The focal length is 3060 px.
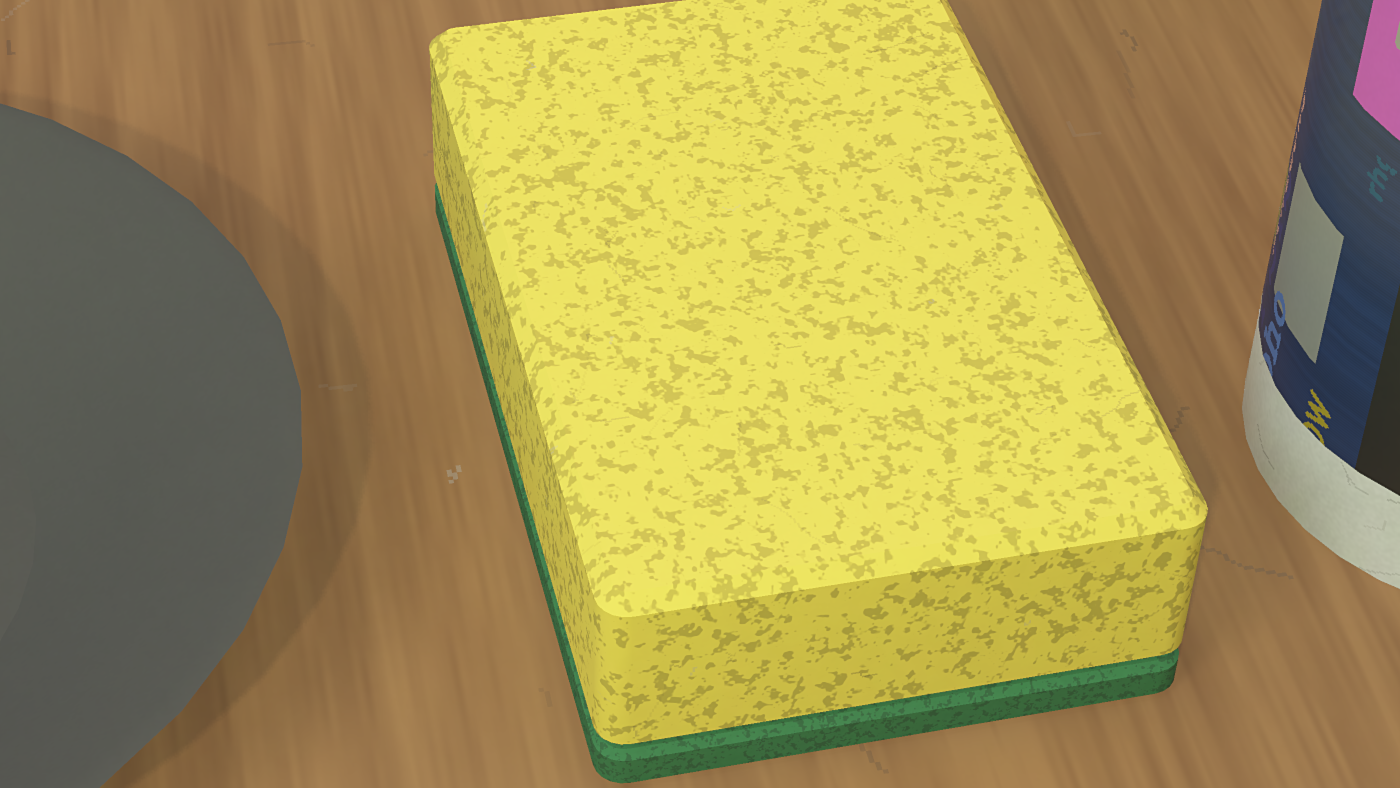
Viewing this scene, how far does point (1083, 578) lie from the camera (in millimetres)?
355

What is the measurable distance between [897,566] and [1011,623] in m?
0.019

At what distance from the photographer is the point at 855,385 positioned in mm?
367

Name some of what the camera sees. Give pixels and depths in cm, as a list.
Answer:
- sponge [799, 382]: 36.7 cm

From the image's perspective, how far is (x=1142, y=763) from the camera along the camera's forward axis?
14.41 inches

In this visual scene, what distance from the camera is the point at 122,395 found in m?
0.391

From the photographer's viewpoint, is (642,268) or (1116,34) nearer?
(642,268)

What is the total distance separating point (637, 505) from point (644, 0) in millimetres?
147

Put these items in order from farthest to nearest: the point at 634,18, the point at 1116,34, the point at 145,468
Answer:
the point at 1116,34, the point at 634,18, the point at 145,468

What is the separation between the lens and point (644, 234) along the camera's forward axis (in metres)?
0.386

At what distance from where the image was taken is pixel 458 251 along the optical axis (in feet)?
1.369

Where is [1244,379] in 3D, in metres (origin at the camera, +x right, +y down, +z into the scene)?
(0.074, -0.002, 0.417)

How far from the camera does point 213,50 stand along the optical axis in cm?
46.5

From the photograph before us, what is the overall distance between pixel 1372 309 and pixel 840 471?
0.068m

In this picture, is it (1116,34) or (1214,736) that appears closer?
(1214,736)

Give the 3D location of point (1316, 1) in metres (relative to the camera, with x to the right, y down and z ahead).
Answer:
(0.097, -0.062, 0.483)

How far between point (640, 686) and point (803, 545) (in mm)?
25

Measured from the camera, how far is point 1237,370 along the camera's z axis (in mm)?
418
